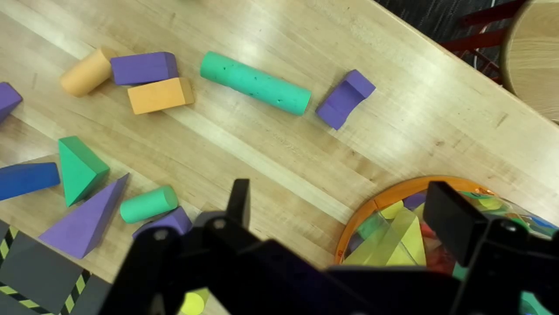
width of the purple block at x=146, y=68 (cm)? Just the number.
3.9
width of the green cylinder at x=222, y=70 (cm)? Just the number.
3.7
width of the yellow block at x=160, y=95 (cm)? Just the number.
3.8
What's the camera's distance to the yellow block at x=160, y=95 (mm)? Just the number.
448
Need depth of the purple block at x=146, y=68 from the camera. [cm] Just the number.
44.2
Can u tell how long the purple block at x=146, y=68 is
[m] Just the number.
0.086
